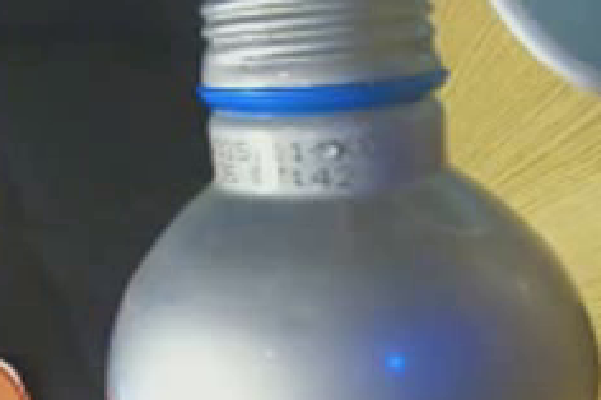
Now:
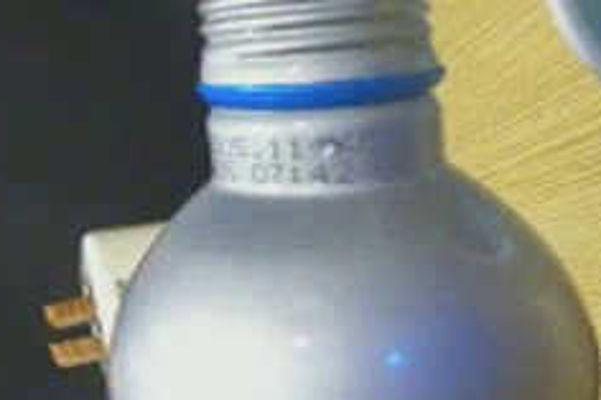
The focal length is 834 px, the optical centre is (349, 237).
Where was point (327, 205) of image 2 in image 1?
moved
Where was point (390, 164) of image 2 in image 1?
moved
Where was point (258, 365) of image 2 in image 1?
moved
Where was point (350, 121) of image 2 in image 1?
moved
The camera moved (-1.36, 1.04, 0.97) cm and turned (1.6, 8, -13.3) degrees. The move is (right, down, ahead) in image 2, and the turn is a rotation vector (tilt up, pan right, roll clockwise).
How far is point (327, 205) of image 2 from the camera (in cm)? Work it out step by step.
Match in image 1: it moved, so can't triangulate
Depth ≈ 9.1 cm
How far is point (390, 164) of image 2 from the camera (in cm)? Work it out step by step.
Match in image 1: it moved, so can't triangulate
Depth ≈ 9.2 cm
